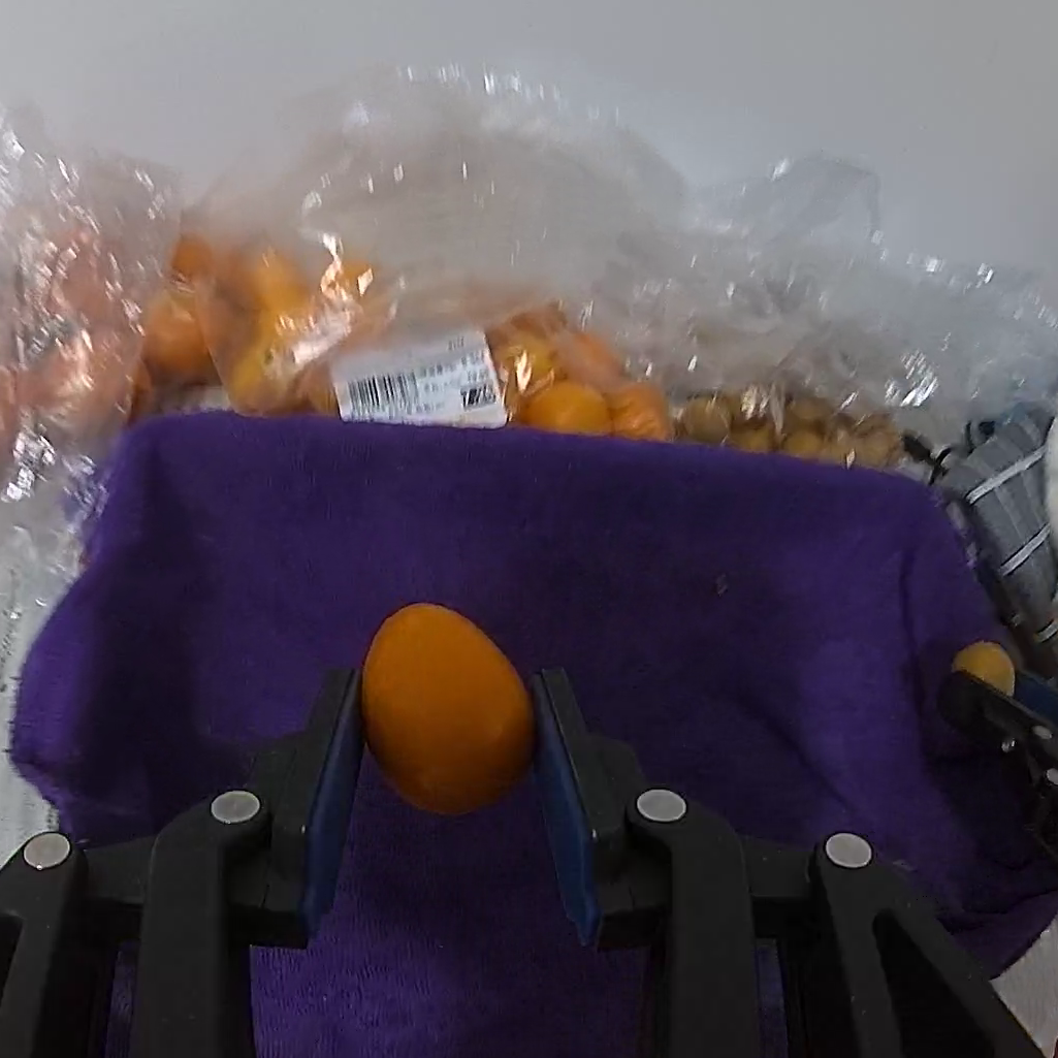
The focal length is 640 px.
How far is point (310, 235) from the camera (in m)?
0.192
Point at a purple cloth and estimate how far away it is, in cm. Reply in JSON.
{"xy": [762, 621], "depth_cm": 21.1}
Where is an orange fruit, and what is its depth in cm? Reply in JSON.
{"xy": [446, 705], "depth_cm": 10.4}
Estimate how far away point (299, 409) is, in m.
0.209
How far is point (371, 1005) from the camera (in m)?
0.120
